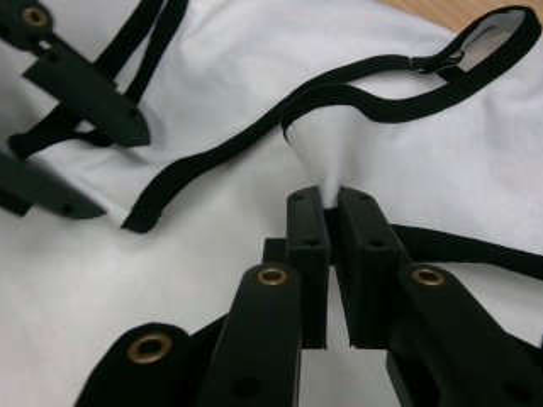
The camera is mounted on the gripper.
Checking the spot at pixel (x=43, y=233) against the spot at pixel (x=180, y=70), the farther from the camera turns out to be the spot at pixel (x=180, y=70).
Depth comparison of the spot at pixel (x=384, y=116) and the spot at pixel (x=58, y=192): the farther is the spot at pixel (x=384, y=116).
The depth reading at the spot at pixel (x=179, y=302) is 114 millimetres.
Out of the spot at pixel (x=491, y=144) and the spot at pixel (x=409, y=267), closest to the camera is the spot at pixel (x=409, y=267).
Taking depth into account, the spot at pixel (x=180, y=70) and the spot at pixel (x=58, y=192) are 79 millimetres apart.
